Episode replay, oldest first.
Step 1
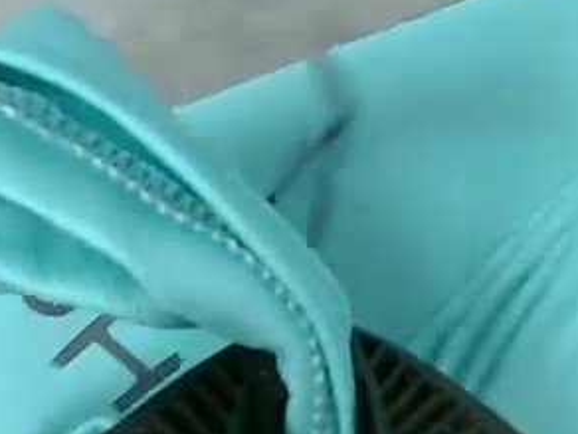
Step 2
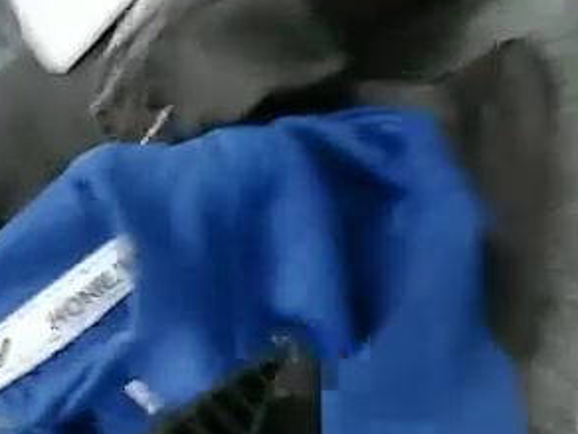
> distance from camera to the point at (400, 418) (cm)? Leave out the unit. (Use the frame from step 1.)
10.5
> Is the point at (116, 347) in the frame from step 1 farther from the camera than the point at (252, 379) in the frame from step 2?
yes
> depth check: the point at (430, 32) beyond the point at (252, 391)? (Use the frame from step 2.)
yes
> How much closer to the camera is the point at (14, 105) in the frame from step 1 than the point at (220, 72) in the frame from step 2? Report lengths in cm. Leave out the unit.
6.3
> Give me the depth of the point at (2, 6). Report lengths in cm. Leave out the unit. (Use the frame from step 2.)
20.7
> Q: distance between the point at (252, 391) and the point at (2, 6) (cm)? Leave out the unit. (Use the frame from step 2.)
12.8
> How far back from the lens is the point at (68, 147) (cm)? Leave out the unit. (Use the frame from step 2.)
20.0
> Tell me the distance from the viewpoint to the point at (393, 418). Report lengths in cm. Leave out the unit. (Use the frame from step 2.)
17.8
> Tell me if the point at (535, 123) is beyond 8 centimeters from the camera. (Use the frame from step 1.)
yes
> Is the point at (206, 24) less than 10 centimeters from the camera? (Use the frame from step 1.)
no
